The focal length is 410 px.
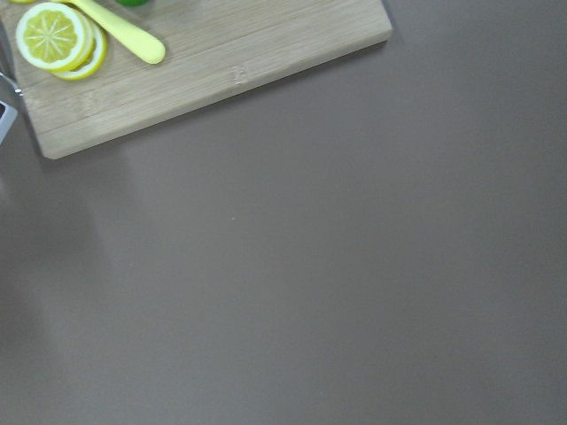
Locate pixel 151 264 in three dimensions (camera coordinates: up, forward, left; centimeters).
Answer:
(-4.5, 37.4, 12.0)

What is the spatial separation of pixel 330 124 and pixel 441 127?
0.10 metres

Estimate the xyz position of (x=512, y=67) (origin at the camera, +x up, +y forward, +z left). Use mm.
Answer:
(138, 385, -214)

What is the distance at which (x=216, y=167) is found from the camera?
1.240 ft

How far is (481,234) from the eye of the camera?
37.8 cm

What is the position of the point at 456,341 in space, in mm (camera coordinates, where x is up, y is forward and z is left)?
(-115, 373, -157)

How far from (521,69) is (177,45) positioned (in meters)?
0.32

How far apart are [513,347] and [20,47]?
0.50 meters

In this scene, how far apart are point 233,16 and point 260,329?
281 millimetres

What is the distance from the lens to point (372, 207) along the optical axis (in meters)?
0.38

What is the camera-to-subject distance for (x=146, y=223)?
376 mm

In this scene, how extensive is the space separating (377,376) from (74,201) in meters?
0.32

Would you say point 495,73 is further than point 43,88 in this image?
Yes

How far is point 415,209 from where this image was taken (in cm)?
37.8

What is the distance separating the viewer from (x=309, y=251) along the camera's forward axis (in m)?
0.38

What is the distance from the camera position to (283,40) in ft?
1.20

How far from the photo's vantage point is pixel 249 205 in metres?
0.38

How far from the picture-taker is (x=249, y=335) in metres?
0.37

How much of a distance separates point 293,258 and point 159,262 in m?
0.12
